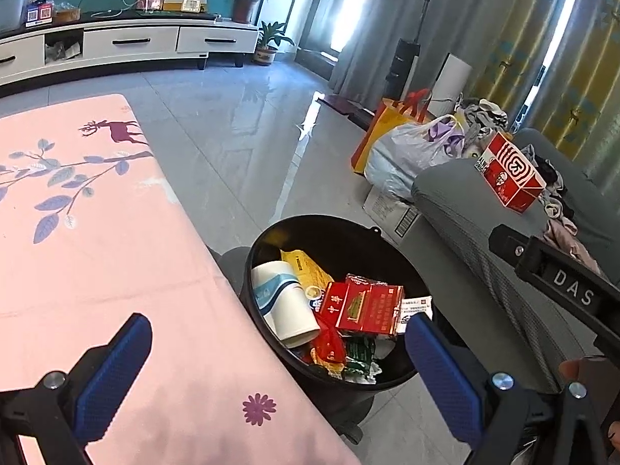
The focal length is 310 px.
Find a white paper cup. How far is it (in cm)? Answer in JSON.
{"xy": [282, 301], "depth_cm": 28.9}
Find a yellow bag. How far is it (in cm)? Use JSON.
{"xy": [391, 114], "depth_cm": 112.9}
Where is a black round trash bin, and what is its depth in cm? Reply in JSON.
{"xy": [344, 246], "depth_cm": 39.3}
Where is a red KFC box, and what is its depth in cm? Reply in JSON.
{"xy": [506, 169], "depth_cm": 63.3}
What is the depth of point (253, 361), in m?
0.232
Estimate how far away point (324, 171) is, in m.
1.284
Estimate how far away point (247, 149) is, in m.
1.243
